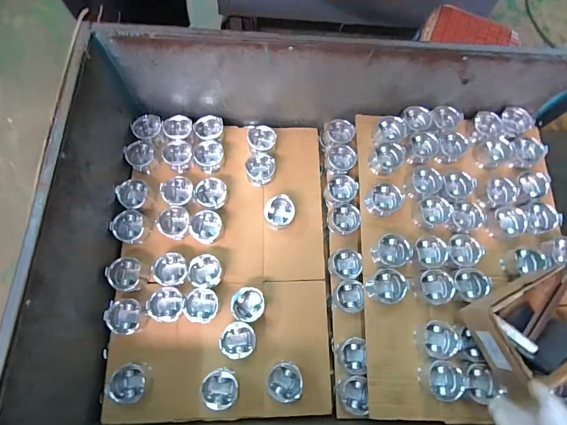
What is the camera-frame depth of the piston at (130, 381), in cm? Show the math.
Edges: (106, 384), (147, 384)
Actual size across the line of sight: about 8.4 cm
Apparent size = 147 - 106 = 41 px
Focal length: about 320 px
Depth = focal length * actual size / apparent size = 320 * 8.4 / 41 = 65.6 cm
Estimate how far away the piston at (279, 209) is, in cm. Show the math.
Edges: (280, 194), (280, 229)
Actual size across the line of sight: about 8.6 cm
Apparent size = 229 - 194 = 35 px
Depth = focal length * actual size / apparent size = 320 * 8.6 / 35 = 78.6 cm
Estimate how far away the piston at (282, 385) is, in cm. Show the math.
Edges: (285, 360), (285, 404)
Actual size across the line of sight: about 9.2 cm
Apparent size = 404 - 360 = 44 px
Depth = focal length * actual size / apparent size = 320 * 9.2 / 44 = 66.9 cm
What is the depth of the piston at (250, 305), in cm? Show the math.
Edges: (248, 286), (248, 323)
Actual size across the line of sight: about 8.1 cm
Apparent size = 323 - 286 = 37 px
Depth = focal length * actual size / apparent size = 320 * 8.1 / 37 = 70.1 cm
